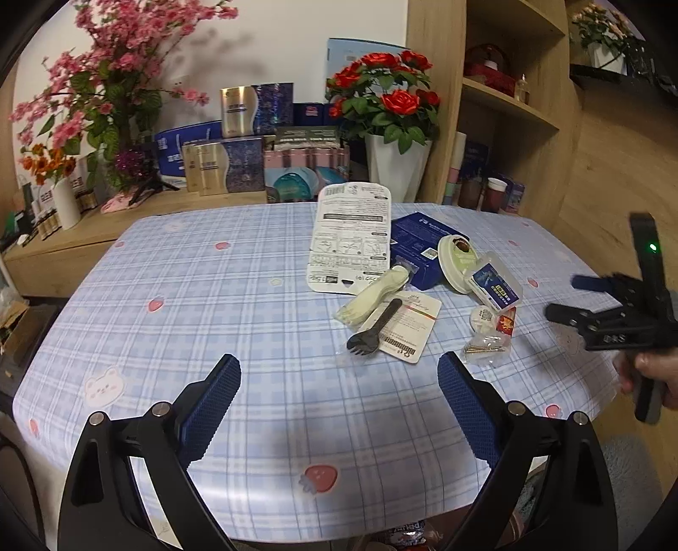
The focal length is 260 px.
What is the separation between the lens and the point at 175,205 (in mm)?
646

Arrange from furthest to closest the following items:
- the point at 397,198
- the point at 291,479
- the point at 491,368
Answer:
1. the point at 397,198
2. the point at 491,368
3. the point at 291,479

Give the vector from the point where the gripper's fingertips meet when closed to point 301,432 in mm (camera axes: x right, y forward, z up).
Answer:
(-29, 59, -90)

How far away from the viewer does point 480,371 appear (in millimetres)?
242

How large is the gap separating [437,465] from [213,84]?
3.593 ft

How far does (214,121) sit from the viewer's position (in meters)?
0.666

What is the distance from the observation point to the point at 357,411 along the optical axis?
20.9 cm

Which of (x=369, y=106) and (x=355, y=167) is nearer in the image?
(x=369, y=106)

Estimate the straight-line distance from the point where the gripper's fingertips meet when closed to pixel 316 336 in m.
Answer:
0.148

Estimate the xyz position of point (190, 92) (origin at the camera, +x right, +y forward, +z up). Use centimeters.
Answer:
(-45.9, 55.9, 59.3)

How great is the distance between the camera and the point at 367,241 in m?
0.353

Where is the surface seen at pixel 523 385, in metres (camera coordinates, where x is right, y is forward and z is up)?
(0.210, 0.222, -0.118)

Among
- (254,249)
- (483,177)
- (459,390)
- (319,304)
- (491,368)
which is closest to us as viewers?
(459,390)

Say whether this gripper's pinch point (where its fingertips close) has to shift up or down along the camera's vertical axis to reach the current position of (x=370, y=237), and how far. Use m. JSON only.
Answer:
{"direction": "up", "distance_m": 0.095}

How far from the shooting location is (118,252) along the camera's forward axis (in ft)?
1.274

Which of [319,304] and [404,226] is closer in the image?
[319,304]

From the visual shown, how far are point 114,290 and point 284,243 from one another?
0.304 metres

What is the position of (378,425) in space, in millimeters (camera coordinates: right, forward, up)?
(35, 198, -123)

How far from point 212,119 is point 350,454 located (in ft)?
3.311

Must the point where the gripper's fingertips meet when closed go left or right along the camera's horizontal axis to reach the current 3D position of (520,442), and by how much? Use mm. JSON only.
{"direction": "right", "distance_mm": 51}

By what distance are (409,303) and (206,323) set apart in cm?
24.3

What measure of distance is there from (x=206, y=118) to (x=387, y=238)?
83.6 centimetres

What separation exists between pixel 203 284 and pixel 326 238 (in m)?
0.186

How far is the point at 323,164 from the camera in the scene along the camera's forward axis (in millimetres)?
548

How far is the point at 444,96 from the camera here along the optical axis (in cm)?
48.9

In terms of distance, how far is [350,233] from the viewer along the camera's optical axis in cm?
35.7
